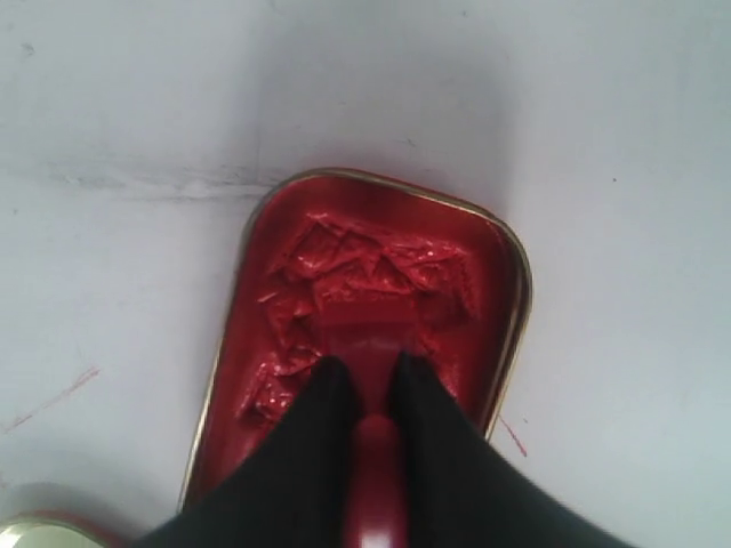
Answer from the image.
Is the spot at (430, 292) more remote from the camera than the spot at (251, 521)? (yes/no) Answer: yes
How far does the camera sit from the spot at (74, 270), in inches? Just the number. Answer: 6.8
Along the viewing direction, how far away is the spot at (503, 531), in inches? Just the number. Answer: 2.4
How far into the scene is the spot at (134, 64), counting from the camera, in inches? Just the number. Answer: 6.5
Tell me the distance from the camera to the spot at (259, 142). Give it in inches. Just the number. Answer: 6.6
